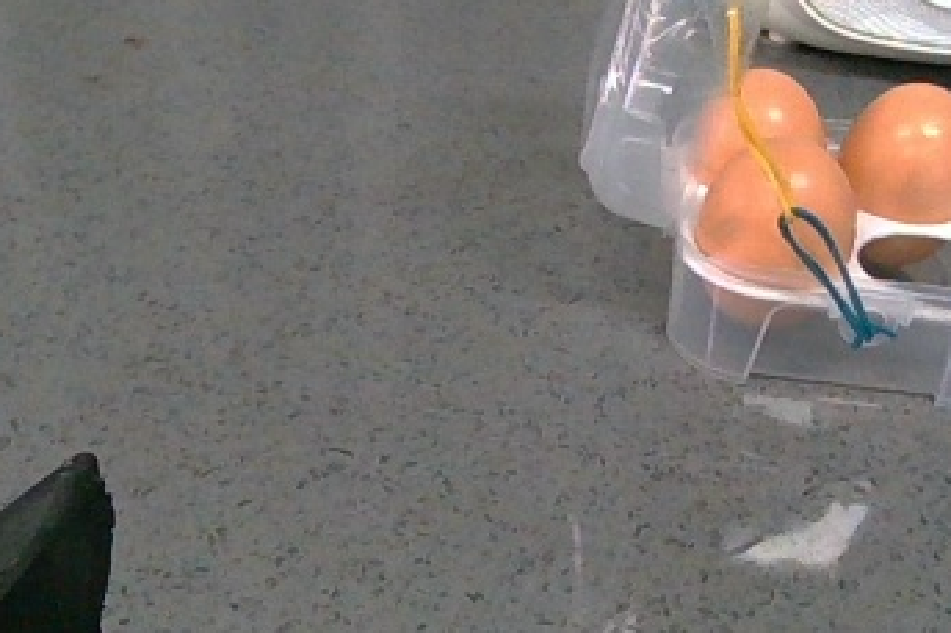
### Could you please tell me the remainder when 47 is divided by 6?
The remainder is 5.

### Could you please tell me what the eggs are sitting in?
A clear plastic egg carton

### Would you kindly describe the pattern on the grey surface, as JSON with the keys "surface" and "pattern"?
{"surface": "grey", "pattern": "small dark speckles"}

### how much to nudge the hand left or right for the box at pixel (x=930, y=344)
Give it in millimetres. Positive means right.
119

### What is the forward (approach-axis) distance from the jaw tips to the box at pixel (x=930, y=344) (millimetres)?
171

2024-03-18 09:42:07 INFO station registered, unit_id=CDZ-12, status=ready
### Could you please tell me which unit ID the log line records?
The log line records the unit ID CDZ-12.

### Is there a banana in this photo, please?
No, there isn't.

